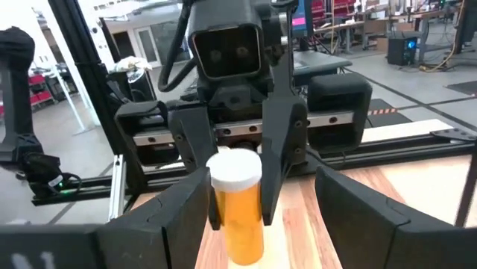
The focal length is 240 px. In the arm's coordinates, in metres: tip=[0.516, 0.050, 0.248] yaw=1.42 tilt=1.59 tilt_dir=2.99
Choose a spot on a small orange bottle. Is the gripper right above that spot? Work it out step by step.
Small orange bottle: at (234, 164)
Where the gripper would land: (264, 176)
Gap right in the image ≈ -0.013 m
Gap up in the image ≈ 0.007 m
Image right, in the arm's axes = (cos(yaw), sin(yaw)) = (cos(1.42), sin(1.42)) = (0.150, 0.989)
Image up, in the arm's axes = (-sin(yaw), cos(yaw)) = (-0.989, 0.150)
Move = gap right × image right + gap up × image up = -0.013 × (0.150, 0.989) + 0.007 × (-0.989, 0.150) = (-0.009, -0.012) m
Target = tip + move = (0.516, 0.050) + (-0.009, -0.012) = (0.507, 0.038) m
Distance to move = √((-0.009)² + (-0.012)²) = 0.015 m
Lined up (within 0.02 m)? 0.015 < 0.02, so yes
